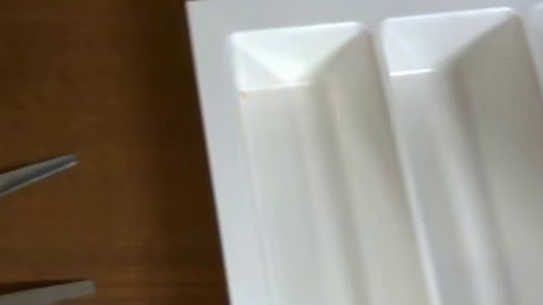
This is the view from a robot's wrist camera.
**What's the distance from my viewpoint to the surface at (x=149, y=69)?
A) 143cm
B) 32cm
C) 67cm**
B)

**distance from the surface at (x=277, y=222) to the surface at (x=409, y=280)?
A) 8cm
B) 28cm
C) 14cm
D) 53cm**
A)

**Give me the range from the camera to the surface at (x=352, y=0).
A) 51cm
B) 29cm**
B)

**What depth would a depth sensor at the camera report for the surface at (x=382, y=128)?
A) 29cm
B) 52cm**
A)

